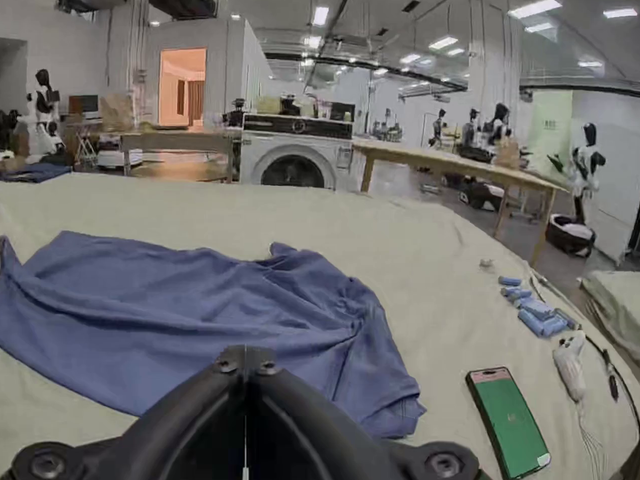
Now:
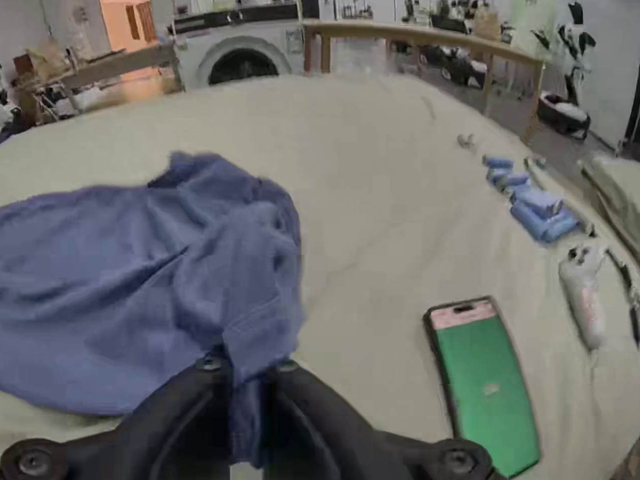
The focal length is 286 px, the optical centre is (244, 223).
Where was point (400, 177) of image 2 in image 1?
[441, 288]
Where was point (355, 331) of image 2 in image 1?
[425, 383]
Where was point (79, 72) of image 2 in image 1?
[143, 135]
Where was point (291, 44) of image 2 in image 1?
[340, 160]
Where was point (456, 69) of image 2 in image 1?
[473, 192]
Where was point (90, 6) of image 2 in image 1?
[150, 70]
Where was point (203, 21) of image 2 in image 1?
[270, 123]
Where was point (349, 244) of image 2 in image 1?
[413, 330]
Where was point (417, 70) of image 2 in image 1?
[438, 192]
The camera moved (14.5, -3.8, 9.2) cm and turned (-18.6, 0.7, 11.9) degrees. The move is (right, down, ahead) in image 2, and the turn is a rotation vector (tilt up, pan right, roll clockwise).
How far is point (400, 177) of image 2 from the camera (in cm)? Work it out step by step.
Same point in image 1: (441, 288)
Lens distortion: too large to triangulate
Estimated depth ≈ 35.7 cm
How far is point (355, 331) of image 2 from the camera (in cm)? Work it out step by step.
Same point in image 1: (425, 383)
Lens distortion: too large to triangulate
Estimated depth ≈ 20.9 cm
